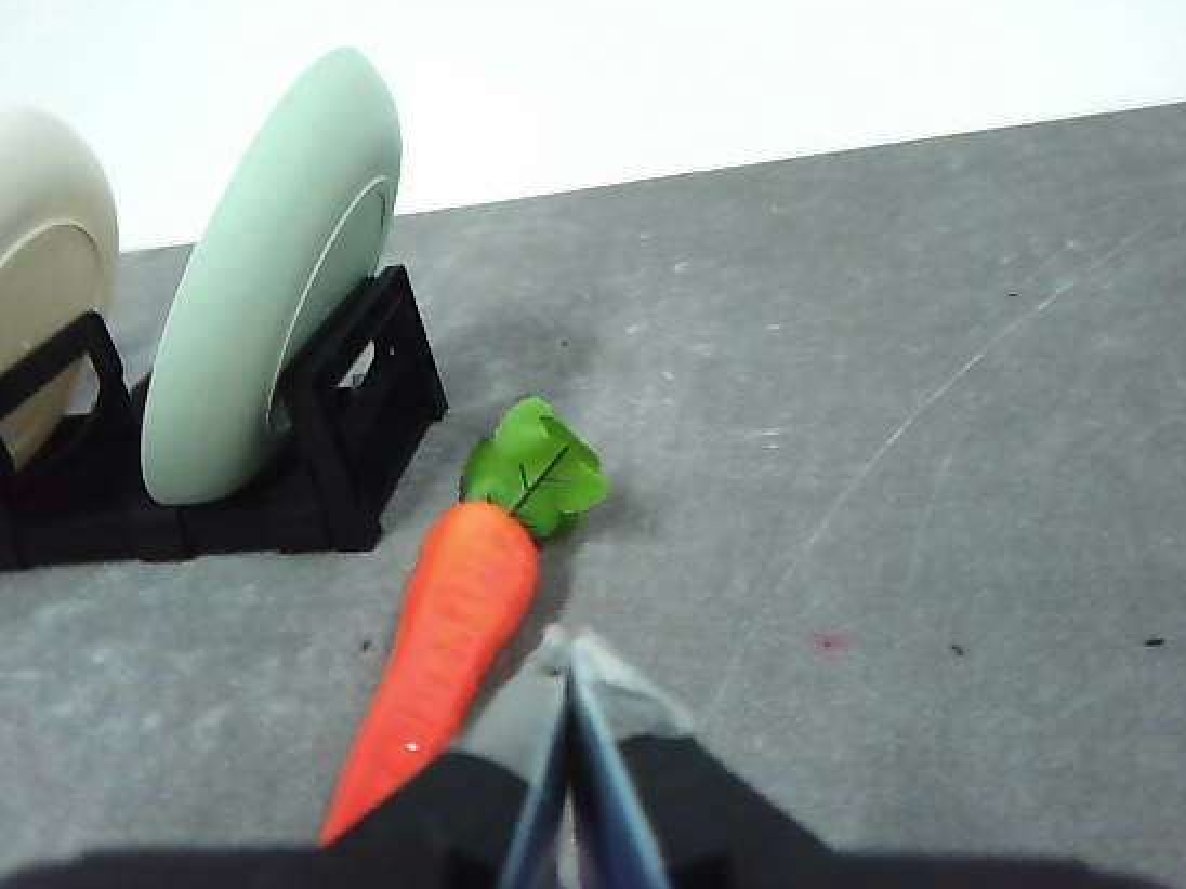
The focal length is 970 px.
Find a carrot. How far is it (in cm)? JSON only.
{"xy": [533, 476], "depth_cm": 35.1}
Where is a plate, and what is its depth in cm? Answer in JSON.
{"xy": [301, 221], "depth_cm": 32.9}
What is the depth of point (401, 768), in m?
0.270
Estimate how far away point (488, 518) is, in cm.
33.4
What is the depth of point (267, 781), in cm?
30.3
